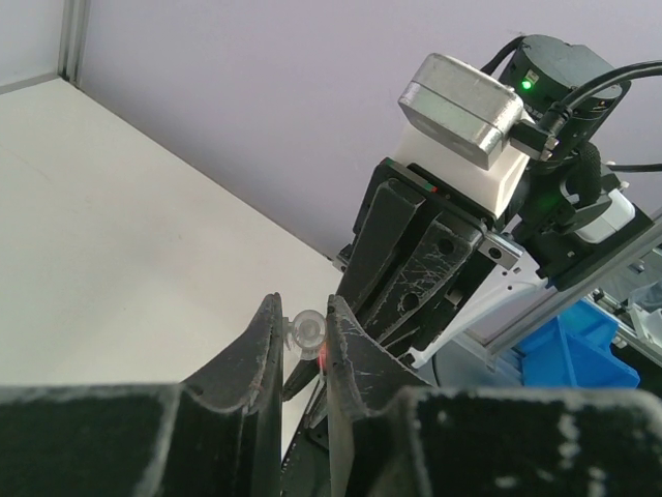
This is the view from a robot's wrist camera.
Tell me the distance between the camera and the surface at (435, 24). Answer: That's 65.6 centimetres.
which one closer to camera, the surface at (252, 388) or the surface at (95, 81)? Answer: Going with the surface at (252, 388).
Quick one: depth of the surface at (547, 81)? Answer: Looks like 22.2 centimetres.
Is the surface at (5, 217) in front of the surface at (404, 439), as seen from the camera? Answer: No
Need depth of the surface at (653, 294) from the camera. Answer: The depth is 129.0 centimetres.
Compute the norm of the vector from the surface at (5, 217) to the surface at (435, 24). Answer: I get 66.8 centimetres.
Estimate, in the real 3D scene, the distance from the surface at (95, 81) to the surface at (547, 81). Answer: Around 92.0 centimetres.
